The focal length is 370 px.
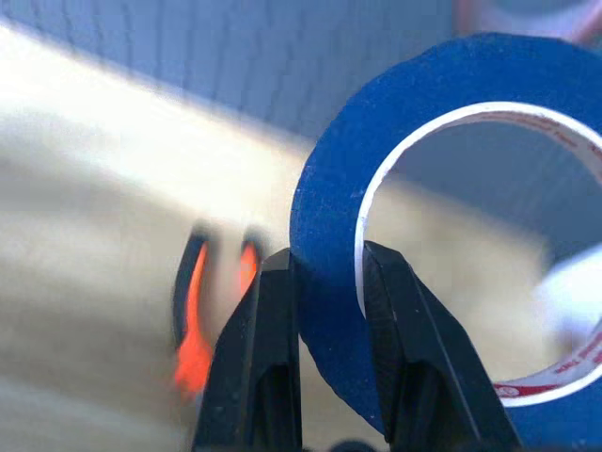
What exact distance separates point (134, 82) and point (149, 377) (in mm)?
226

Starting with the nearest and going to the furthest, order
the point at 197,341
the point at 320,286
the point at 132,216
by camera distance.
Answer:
the point at 320,286
the point at 197,341
the point at 132,216

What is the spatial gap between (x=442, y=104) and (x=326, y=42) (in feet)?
0.580

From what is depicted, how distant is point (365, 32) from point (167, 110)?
17.1cm

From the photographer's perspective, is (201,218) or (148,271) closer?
(148,271)

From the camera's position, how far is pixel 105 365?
0.203m

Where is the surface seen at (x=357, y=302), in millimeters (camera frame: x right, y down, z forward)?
(15, 19, 93)

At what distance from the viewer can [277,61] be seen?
265mm

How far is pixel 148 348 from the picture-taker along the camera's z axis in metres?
0.214

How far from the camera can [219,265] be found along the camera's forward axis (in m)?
0.258

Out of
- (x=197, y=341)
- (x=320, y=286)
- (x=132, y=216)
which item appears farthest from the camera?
(x=132, y=216)

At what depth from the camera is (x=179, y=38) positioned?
262 millimetres

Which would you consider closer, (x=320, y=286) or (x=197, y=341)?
(x=320, y=286)

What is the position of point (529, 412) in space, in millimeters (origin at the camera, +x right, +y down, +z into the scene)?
(61, 48, 95)

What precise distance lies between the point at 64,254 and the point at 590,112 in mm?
258

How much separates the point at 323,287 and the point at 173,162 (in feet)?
0.752

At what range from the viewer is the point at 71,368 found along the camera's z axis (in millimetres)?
197

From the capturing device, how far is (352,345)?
0.093 metres

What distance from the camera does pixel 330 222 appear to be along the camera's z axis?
9.5 centimetres

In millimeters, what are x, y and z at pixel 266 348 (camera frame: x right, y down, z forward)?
(-5, 21, 64)

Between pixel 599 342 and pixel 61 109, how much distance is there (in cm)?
33.6

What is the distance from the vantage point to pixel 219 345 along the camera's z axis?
0.067 metres

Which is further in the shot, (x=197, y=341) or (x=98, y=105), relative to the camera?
(x=98, y=105)
